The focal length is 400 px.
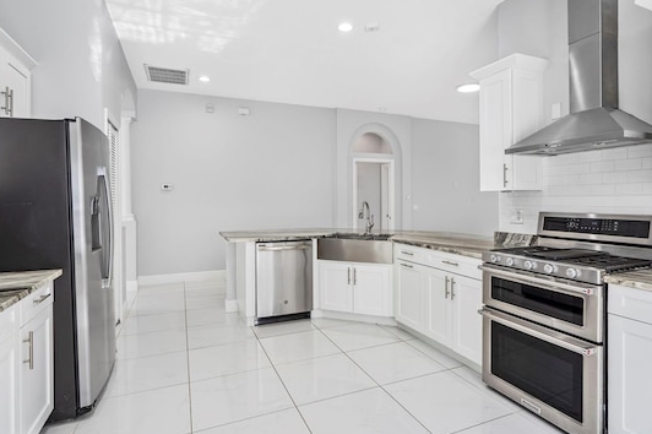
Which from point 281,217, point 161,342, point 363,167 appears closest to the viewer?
point 161,342

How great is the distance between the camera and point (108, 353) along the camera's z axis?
279cm

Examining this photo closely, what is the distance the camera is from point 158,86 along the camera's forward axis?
577 cm

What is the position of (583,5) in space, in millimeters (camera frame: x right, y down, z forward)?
(1647, -1349, 2472)

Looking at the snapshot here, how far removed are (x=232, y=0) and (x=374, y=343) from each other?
3110mm

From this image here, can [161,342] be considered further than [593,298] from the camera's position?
Yes

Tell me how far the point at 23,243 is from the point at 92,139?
71cm

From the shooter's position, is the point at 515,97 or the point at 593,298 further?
the point at 515,97

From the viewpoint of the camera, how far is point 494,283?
2541 mm

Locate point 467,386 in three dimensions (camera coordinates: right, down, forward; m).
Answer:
(0.95, 1.14, 2.67)

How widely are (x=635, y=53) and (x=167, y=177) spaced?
5696mm

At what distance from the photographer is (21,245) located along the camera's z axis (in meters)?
2.21

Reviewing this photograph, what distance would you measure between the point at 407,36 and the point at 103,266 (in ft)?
11.0

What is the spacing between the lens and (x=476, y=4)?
325 centimetres

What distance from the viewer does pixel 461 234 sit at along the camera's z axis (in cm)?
403

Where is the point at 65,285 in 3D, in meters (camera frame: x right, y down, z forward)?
(-1.45, 0.38, 2.28)

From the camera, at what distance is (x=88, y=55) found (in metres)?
3.11

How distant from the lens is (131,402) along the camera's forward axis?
8.40 feet

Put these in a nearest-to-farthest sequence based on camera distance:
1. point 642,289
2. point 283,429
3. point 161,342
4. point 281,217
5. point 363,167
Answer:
point 642,289 < point 283,429 < point 161,342 < point 281,217 < point 363,167

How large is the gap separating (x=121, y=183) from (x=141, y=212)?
0.81m

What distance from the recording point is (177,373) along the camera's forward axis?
2968 millimetres

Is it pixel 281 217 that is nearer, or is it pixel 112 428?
pixel 112 428

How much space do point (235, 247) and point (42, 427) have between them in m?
2.43
